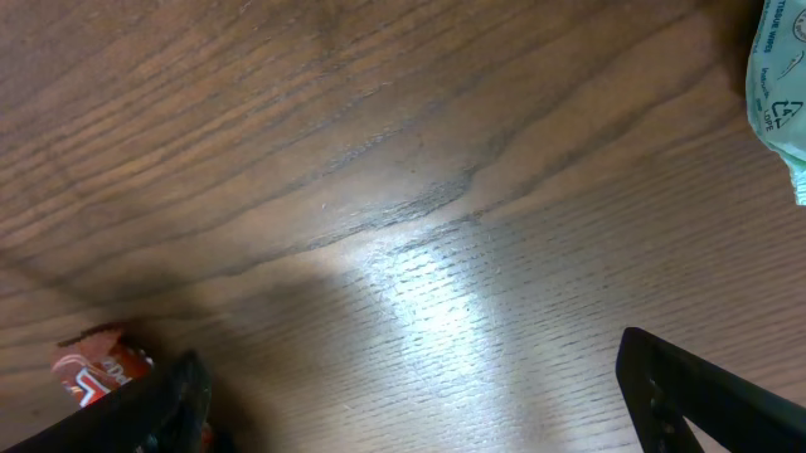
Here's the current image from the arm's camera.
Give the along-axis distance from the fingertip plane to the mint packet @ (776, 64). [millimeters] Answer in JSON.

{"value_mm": 77}

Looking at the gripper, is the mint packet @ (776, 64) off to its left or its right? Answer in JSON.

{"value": "right"}

